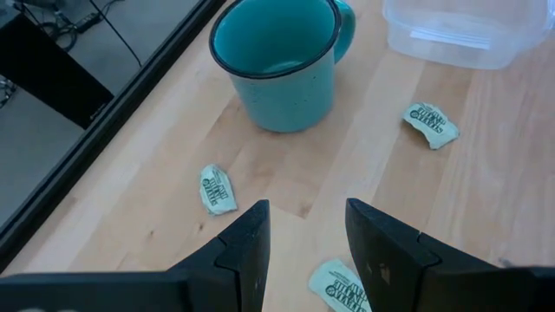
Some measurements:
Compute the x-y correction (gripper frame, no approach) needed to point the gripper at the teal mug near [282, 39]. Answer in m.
left: 0.009 m, up: 0.073 m
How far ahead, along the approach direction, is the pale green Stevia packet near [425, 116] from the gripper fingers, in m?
0.170 m
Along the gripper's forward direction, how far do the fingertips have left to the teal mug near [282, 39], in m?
0.227 m
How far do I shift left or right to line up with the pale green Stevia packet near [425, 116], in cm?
right: 12.9 cm
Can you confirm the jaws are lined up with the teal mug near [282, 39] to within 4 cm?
no
